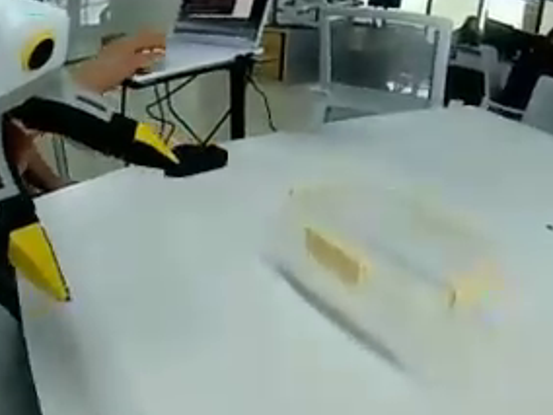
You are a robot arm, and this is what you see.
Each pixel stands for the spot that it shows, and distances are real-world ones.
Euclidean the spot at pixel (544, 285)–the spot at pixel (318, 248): 0.235 m
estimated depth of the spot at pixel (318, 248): 0.392 m
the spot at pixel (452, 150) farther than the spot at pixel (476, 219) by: 0.219 m
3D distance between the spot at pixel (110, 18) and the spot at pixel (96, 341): 5.023 m
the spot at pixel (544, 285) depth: 0.344 m
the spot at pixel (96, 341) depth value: 0.305 m
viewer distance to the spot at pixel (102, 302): 0.347 m
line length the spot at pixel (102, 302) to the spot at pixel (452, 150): 0.610 m
